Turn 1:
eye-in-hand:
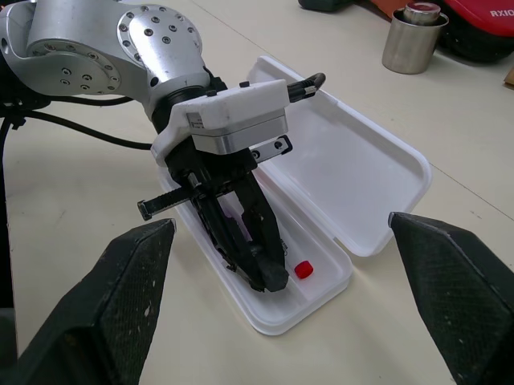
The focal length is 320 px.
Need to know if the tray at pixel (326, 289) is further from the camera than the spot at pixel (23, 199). nope
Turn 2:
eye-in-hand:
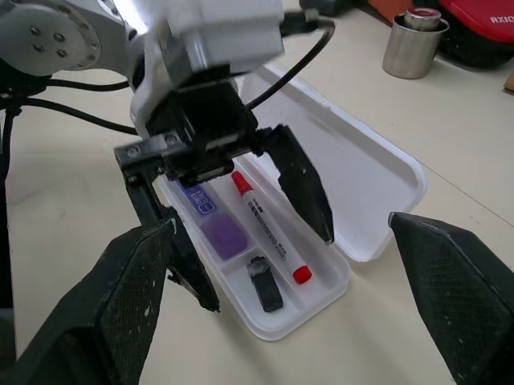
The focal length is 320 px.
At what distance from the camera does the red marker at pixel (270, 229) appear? 0.269 meters
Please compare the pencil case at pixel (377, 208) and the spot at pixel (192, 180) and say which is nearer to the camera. the spot at pixel (192, 180)
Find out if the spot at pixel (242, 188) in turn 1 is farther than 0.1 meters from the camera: yep
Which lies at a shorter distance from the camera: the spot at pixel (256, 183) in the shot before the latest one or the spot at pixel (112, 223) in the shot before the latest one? the spot at pixel (256, 183) in the shot before the latest one
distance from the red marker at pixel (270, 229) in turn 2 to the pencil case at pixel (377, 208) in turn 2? 0.089 meters
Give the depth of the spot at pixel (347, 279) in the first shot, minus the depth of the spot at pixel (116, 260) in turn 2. 0.167 meters
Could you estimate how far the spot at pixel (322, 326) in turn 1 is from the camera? 0.221 meters
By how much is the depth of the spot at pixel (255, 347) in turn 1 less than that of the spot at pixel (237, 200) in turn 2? 0.088 meters
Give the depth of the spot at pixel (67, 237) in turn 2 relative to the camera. 0.275 meters
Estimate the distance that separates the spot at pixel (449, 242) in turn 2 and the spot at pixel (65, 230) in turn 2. 0.296 meters
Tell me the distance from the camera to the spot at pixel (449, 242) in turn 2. 0.073 meters
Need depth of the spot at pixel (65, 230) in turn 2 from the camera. 0.280 meters
